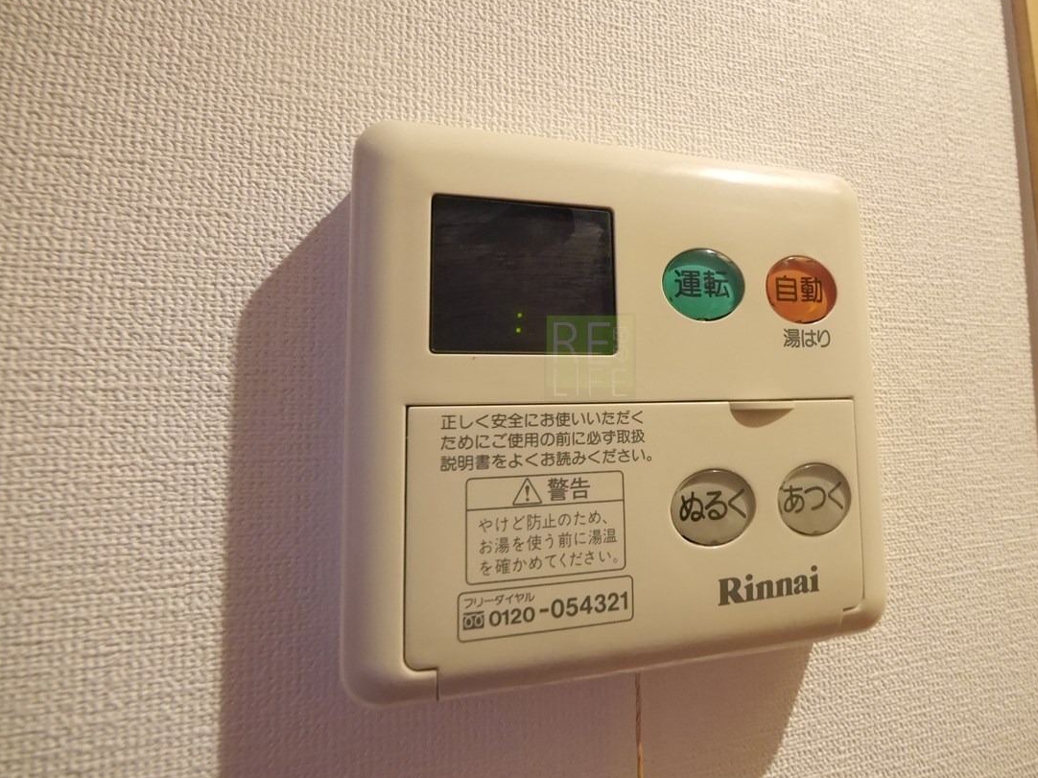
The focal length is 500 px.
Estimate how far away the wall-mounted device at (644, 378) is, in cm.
12.3
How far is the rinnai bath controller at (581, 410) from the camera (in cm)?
12.3
